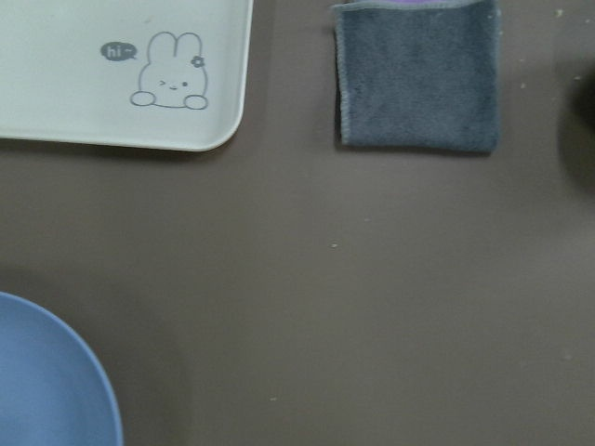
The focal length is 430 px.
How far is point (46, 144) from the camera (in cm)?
31.9
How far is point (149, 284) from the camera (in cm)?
30.5
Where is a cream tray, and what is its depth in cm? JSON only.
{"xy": [111, 64], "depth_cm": 32.3}
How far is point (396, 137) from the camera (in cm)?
31.0
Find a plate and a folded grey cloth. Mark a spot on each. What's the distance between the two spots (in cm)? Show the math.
Plate: pixel (57, 372), depth ≈ 28.2 cm
Folded grey cloth: pixel (417, 73), depth ≈ 31.4 cm
Gap across the image ≈ 32.2 cm
Depth gap = 31.4 - 28.2 = 3.2 cm
Total distance = √(gap across the image² + depth gap²) = √(32.2² + 3.2²) = 32.4 cm
